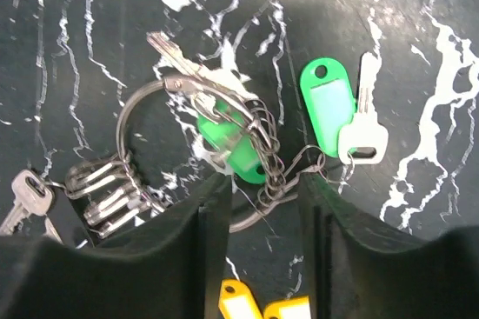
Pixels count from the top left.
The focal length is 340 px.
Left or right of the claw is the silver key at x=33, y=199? left
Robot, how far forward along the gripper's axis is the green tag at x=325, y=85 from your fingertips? 3.3 cm
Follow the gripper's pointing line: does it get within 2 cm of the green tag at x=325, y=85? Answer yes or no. no
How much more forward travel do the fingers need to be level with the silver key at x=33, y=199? 1.2 cm
